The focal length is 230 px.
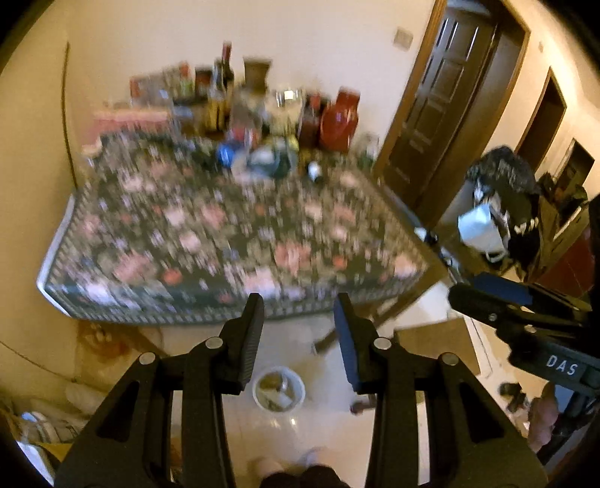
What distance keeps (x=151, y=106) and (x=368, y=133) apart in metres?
0.912

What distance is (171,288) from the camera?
27.8cm

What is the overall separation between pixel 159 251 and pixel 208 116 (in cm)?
44.2

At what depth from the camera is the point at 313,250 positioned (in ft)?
1.236

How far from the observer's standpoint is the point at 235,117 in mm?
538

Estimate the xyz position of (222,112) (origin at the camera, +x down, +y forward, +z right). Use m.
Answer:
(-0.380, 0.572, -0.227)

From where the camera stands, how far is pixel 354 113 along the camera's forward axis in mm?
557

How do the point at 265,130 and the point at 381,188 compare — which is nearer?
the point at 381,188

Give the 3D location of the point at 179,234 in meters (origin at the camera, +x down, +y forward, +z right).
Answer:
(-0.011, 0.340, -0.196)

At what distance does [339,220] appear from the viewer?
442mm

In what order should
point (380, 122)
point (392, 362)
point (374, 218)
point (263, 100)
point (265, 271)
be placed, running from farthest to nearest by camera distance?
point (380, 122)
point (263, 100)
point (374, 218)
point (265, 271)
point (392, 362)

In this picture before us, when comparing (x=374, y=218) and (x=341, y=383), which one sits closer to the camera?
(x=374, y=218)

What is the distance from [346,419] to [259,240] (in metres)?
0.894

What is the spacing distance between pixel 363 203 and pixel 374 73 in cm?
68.9

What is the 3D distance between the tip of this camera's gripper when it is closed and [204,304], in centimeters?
22.9

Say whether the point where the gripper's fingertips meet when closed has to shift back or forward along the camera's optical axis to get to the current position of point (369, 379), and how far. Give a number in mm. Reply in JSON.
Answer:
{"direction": "back", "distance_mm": 70}

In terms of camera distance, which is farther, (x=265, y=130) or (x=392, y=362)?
(x=265, y=130)

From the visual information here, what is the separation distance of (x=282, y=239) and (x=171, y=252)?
0.597ft

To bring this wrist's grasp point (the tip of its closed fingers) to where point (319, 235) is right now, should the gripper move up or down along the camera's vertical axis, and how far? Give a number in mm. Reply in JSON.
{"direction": "up", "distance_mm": 46}

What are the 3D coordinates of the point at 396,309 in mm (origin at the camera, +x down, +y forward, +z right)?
(270, 837, 385)

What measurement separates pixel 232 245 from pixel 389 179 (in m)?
1.989

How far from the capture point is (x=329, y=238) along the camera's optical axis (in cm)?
40.3

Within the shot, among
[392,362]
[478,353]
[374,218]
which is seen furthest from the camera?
[478,353]

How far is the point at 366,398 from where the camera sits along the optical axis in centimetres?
83.1

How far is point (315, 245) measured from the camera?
0.385 m

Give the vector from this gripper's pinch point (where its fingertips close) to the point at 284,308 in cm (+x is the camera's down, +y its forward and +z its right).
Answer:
(7.5, 23.7, -2.5)

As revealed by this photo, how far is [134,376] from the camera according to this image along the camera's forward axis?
0.167ft
